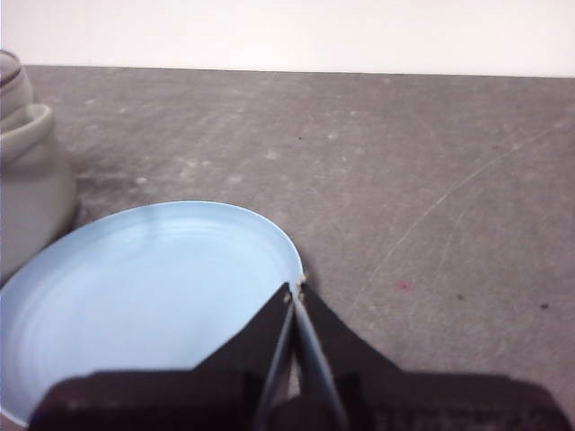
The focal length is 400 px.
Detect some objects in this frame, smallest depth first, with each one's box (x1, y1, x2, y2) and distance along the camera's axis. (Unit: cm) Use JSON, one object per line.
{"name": "beige ceramic jar", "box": [0, 51, 76, 283], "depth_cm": 29.0}
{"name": "light blue plate", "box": [0, 201, 303, 426], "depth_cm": 29.9}

